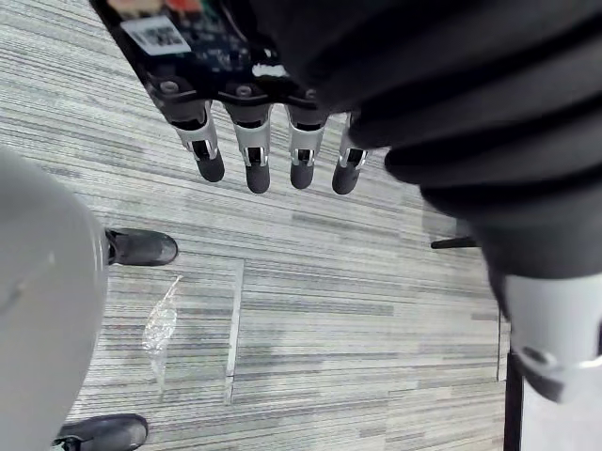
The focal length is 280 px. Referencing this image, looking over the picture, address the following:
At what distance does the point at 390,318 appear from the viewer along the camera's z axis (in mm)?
809

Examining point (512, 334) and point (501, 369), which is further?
point (501, 369)

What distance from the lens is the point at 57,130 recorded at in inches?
19.81

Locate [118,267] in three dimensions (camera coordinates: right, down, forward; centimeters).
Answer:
(-35.4, 6.0, 52.6)

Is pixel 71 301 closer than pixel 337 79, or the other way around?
pixel 337 79

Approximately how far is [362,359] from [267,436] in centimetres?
29.0

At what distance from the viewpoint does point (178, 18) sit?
0.238ft

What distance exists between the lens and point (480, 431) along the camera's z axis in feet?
3.115

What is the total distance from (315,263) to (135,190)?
1.379ft

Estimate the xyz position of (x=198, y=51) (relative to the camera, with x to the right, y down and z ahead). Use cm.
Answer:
(-3.3, -5.5, 8.4)

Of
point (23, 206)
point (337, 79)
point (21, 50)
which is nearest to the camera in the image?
point (337, 79)

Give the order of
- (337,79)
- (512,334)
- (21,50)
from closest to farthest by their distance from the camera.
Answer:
(337,79) < (512,334) < (21,50)

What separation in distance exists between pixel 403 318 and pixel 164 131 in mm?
781

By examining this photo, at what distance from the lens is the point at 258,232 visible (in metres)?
0.652

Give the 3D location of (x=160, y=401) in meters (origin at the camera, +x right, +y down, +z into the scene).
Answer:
(-0.281, 0.316, 0.536)

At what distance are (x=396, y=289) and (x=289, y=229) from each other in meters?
0.378

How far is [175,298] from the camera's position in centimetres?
56.3

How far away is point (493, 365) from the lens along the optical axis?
1.015 meters

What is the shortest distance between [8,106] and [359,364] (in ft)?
2.961

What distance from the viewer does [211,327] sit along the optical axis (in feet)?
1.929

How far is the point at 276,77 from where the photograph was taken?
0.330 feet

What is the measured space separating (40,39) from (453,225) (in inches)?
45.11

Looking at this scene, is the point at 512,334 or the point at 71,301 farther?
the point at 71,301
